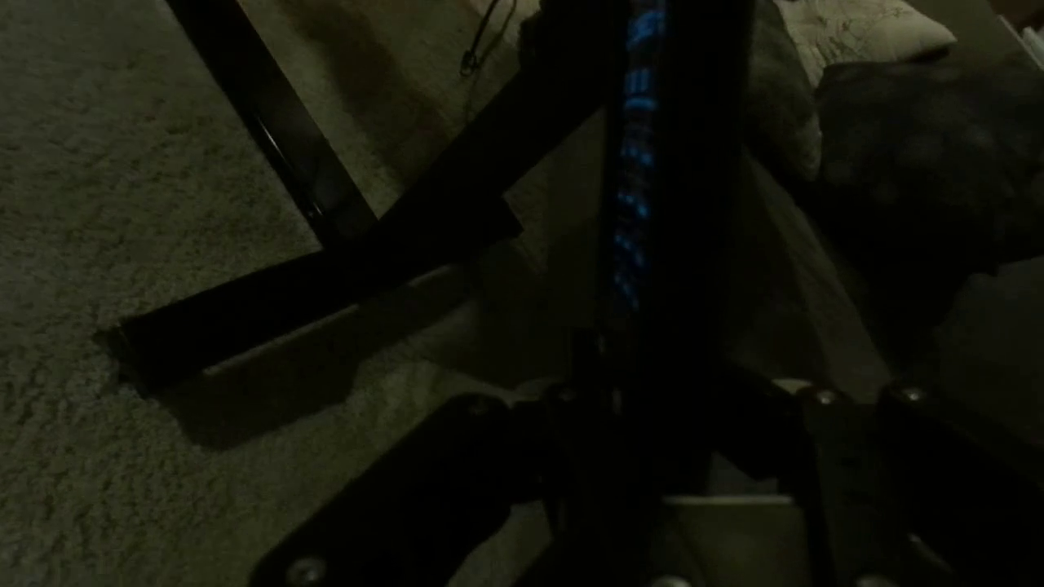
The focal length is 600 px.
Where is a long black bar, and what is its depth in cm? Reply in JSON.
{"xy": [215, 23], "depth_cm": 83.8}
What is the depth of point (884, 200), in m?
1.069
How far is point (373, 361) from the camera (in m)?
0.816
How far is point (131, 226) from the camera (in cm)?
69.2
